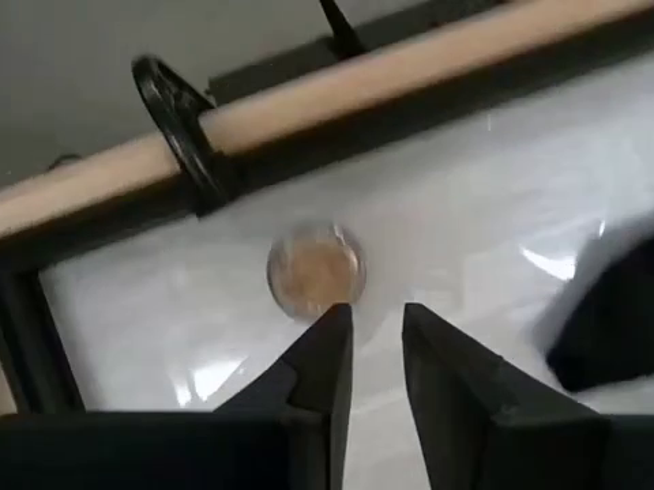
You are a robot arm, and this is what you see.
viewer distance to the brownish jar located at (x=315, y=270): 17.6 cm.
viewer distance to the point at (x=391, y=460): 23.0 cm.
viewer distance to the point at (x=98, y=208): 22.6 cm.
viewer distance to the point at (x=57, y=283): 24.4 cm.
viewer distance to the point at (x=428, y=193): 22.3 cm.
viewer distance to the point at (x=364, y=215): 22.7 cm.
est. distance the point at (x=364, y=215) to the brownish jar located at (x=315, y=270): 6.2 cm.
